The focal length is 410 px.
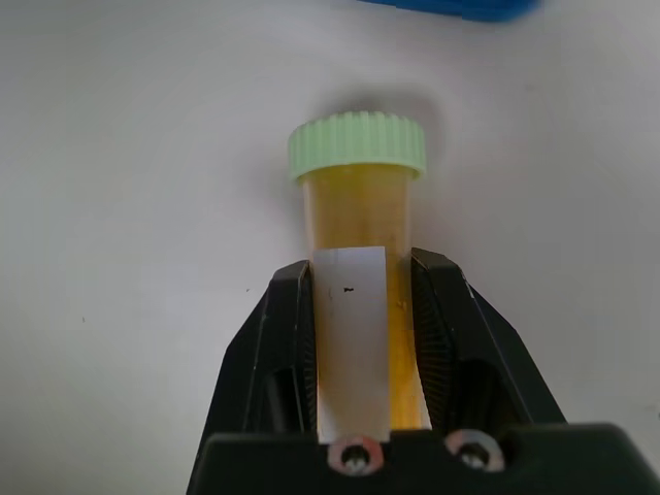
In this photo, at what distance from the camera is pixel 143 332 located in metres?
0.132

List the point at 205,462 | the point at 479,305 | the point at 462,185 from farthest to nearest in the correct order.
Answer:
the point at 462,185, the point at 479,305, the point at 205,462

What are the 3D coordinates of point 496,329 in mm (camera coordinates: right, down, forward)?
(29, 14, 69)

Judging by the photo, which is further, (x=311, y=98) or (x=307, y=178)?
(x=311, y=98)

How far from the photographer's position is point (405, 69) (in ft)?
0.376

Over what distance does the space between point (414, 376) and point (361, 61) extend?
0.088 m

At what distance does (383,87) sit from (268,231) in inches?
2.10

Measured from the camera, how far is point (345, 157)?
0.276 ft

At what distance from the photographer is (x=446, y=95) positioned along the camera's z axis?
112mm

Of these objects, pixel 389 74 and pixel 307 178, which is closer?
pixel 307 178

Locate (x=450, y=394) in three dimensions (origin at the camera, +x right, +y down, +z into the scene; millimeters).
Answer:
(21, 24, 67)

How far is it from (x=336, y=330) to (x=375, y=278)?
1.4 cm

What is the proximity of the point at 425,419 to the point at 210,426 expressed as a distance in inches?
2.03

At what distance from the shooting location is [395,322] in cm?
8.8

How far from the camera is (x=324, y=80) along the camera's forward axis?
4.73 inches

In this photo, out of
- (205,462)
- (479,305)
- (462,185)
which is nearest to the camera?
(205,462)

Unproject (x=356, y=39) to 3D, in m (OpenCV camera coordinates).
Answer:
(0.009, -0.061, 0.118)

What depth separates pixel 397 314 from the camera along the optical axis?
0.089 meters

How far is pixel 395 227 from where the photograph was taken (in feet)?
0.289

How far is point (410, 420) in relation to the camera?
8.9 cm

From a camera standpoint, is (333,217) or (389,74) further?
(389,74)

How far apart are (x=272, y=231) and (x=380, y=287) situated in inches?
1.90

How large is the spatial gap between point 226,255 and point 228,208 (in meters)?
0.014
